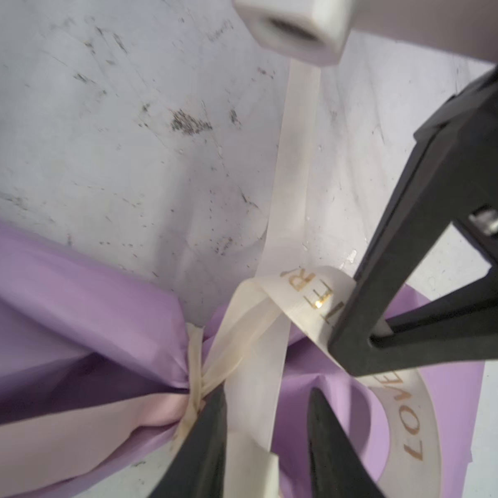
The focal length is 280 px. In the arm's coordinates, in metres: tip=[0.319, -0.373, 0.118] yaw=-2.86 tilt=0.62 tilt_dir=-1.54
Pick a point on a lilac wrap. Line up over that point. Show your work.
Lilac wrap: pixel (21, 333)
Spot straight below the gripper: (256, 380)
Error right in the image ≈ -0.088 m
Error up in the image ≈ 0.023 m
Image right, in the arm's axes = (cos(yaw), sin(yaw)) = (cos(-2.86), sin(-2.86)) = (-0.961, -0.278)
Image up, in the arm's axes = (-sin(yaw), cos(yaw)) = (0.278, -0.961)
Move = error right × image right + error up × image up = -0.088 × (-0.961, -0.278) + 0.023 × (0.278, -0.961) = (0.091, 0.002) m
Target = tip + move = (0.319, -0.373) + (0.091, 0.002) = (0.410, -0.371) m
Length of the move = √(0.091² + 0.002²) = 0.091 m
Lined up before moving (within 0.02 m)? 0.091 ≥ 0.02, so no
